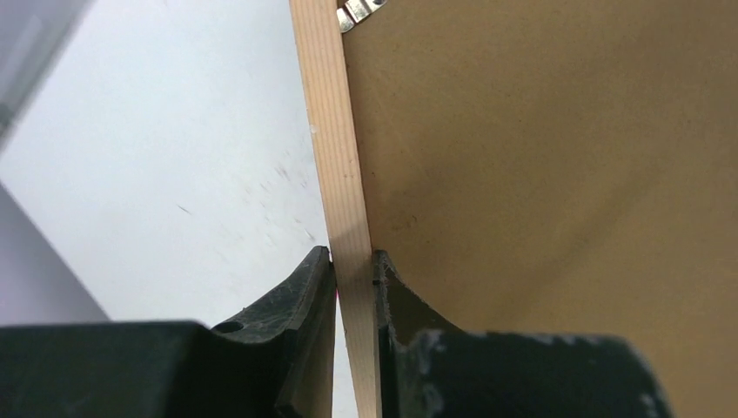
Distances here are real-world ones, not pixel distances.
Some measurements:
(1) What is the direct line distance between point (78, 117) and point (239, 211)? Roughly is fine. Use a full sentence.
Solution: The 3D distance between point (78, 117) and point (239, 211) comes to 20 cm.
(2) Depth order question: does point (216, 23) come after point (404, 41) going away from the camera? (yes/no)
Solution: Yes
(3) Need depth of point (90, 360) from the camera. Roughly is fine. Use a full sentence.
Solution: Point (90, 360) sits 3 cm from the camera.
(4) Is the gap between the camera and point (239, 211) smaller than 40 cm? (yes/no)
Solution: Yes
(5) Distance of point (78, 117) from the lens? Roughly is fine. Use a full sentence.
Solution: The camera is separated from point (78, 117) by 38 cm.
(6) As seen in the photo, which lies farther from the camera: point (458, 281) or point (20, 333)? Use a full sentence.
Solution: From the camera's viewpoint, the farther of point (458, 281) and point (20, 333) is point (458, 281).
